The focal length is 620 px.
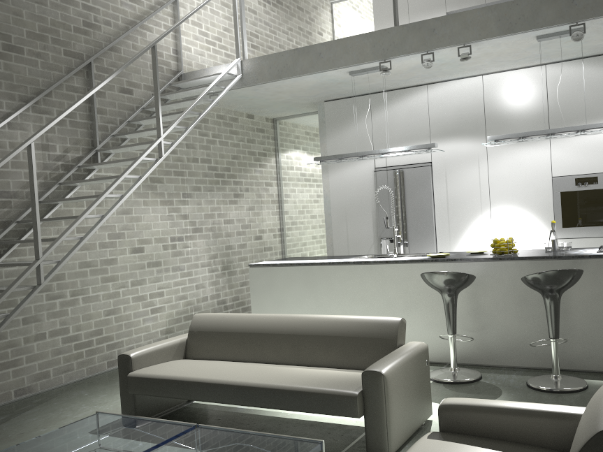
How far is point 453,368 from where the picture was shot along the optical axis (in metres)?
5.22

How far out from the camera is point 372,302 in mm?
6044

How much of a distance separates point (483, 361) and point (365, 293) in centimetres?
127

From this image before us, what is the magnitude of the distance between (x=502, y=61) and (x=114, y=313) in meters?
4.95

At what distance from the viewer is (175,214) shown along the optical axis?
7.40 meters

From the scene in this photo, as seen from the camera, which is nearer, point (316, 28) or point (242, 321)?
point (242, 321)

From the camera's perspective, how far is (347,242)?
8.24 metres

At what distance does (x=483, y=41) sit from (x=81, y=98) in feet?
12.1

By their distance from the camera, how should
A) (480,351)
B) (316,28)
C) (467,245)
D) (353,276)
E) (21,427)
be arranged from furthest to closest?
(316,28) > (467,245) > (353,276) > (480,351) > (21,427)

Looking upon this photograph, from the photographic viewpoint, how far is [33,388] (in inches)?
220

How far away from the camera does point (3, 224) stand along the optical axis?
213 inches

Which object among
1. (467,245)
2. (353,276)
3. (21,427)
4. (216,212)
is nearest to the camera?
(21,427)

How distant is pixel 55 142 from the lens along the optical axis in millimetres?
5950

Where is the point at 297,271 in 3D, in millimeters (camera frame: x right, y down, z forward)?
(-43, 473, 6444)

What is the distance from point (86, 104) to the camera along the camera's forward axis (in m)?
6.31

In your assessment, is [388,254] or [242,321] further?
[388,254]

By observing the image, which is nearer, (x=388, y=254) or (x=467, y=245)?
(x=388, y=254)

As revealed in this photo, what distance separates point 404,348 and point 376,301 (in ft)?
6.60

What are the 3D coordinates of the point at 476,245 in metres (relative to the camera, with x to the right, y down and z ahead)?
(2.10, 0.23, 7.42)

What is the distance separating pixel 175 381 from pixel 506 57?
189 inches

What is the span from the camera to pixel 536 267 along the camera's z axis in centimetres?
530

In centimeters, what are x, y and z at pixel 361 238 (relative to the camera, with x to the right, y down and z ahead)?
(79, 17, 814)

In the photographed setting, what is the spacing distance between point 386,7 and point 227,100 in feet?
12.3
